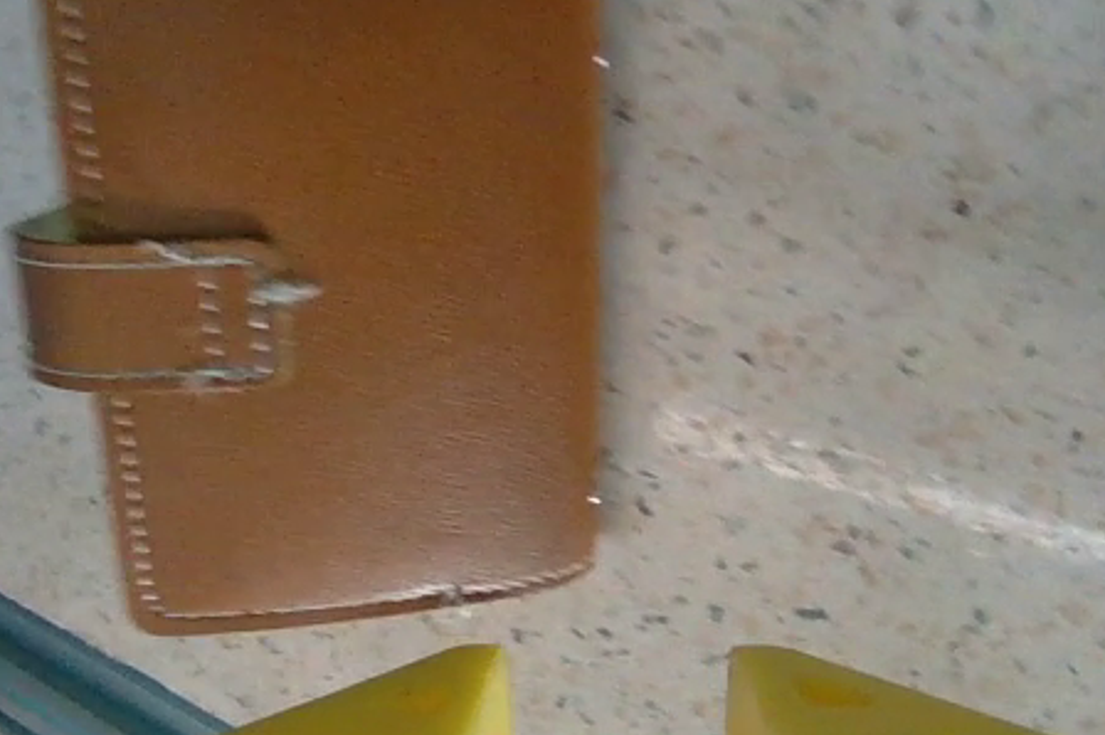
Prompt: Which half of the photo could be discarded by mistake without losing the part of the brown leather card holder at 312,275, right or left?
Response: right

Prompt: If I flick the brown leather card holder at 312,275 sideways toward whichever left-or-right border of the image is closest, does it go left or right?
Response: left

